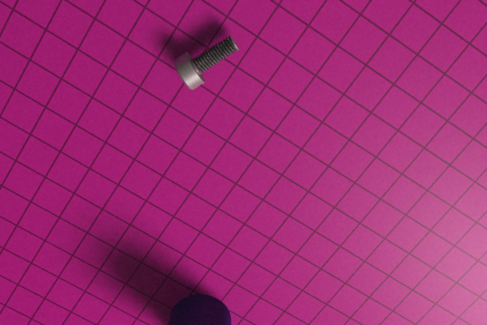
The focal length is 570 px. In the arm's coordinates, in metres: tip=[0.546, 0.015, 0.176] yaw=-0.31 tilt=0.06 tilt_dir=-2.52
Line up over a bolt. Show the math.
Bolt: pixel (203, 62)
Where the gripper would land: (228, 72)
Gap right in the image ≈ -0.011 m
Gap up in the image ≈ 0.007 m
Image right, in the arm's axes = (cos(yaw), sin(yaw)) = (cos(-0.31), sin(-0.31)) = (0.952, -0.305)
Image up, in the arm's axes = (-sin(yaw), cos(yaw)) = (0.305, 0.952)
Move = gap right · image right + gap up · image up = -0.011 · (0.952, -0.305) + 0.007 · (0.305, 0.952) = (-0.008, 0.010) m
New position = tip + move = (0.546, 0.015) + (-0.008, 0.010) = (0.538, 0.025) m
Length of the move = √((-0.008)² + 0.010²) = 0.013 m
Lined up before the move (within 0.02 m)? 0.013 < 0.02, so yes
